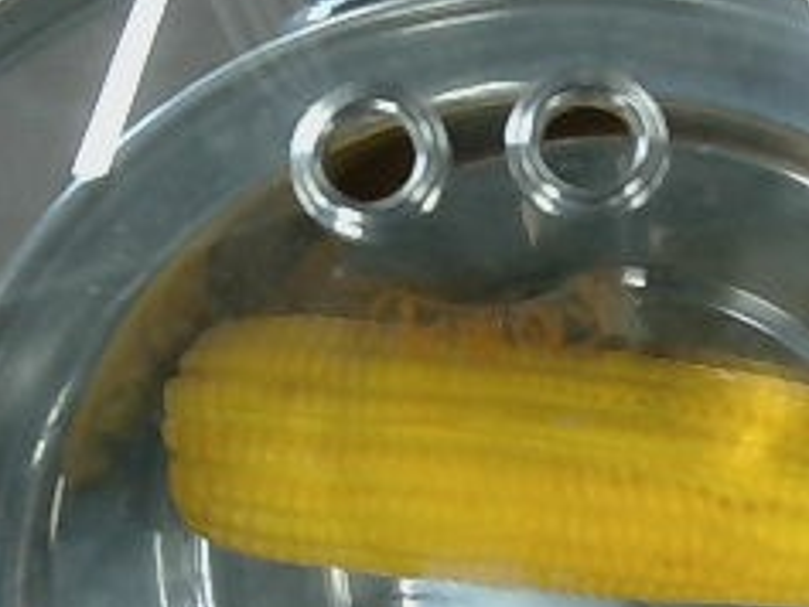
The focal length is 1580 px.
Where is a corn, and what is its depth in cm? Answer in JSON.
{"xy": [404, 448], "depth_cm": 26.4}
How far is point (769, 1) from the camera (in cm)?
21.8
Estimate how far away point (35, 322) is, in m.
0.242
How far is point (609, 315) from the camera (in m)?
0.262
